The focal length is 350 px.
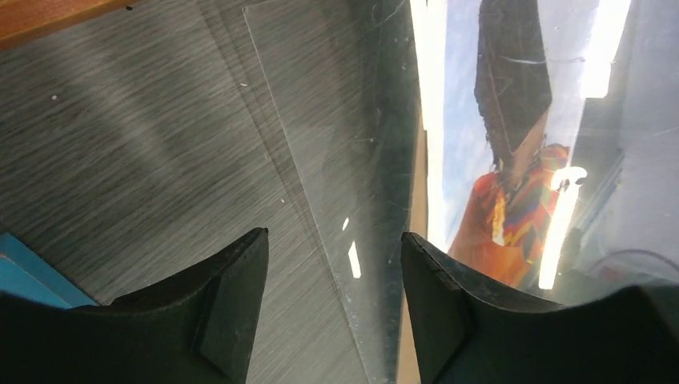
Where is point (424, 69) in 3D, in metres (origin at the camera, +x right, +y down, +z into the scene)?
(0.043, -0.063, 0.173)

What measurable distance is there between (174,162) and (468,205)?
0.686 feet

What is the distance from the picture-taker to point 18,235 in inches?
4.77

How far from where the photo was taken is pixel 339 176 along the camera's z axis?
21.0 centimetres

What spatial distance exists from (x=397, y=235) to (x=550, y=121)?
21.0cm

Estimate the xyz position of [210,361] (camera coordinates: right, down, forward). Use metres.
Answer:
(-0.030, 0.039, 0.081)

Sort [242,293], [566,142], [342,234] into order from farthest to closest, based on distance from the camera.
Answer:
[566,142], [342,234], [242,293]

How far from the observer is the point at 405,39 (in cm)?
21.4

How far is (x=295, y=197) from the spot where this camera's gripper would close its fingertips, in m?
0.05

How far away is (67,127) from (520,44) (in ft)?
0.86

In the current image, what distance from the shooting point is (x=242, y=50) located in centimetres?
15.3

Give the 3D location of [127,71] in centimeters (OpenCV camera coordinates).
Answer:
(-7.9, -4.6, 12.8)

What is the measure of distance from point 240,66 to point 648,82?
2.192 ft

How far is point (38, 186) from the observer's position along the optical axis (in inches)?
4.76

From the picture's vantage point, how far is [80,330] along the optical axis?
0.147 ft

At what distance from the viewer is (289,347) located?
222 mm

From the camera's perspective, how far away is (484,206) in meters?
0.29

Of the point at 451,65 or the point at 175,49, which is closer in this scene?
the point at 175,49

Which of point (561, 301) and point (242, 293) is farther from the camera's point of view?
point (561, 301)

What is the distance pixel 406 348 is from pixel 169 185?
250 mm

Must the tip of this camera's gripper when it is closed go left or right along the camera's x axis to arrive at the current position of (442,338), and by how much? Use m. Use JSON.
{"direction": "right", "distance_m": 0.029}

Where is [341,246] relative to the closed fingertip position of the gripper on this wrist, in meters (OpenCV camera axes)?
(0.004, 0.017, 0.078)

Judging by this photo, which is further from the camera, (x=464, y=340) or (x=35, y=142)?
(x=35, y=142)

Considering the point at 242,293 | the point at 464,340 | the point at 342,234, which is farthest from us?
the point at 342,234

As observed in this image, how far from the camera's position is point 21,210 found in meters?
0.12

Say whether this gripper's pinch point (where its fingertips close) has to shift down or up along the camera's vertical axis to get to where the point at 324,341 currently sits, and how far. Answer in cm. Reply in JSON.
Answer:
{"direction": "down", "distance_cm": 8.6}

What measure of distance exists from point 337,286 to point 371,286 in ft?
0.12
